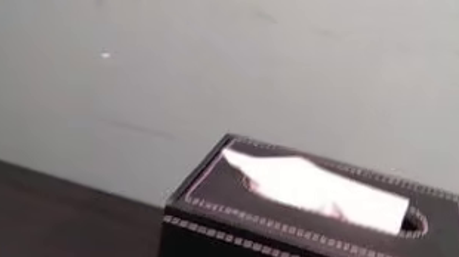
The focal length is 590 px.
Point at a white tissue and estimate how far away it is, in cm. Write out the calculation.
Pixel: (292, 182)
Edges: (227, 161), (405, 213)
Size in pixels = √((405 - 227)² + (213 - 161)²) = 185 px
Real size ≈ 11.3 cm
Depth = focal length × real size / size in pixels = 590 × 11.3 / 185 = 36.0 cm
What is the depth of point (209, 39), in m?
0.71
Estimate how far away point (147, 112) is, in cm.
78.2
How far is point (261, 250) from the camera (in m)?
0.32
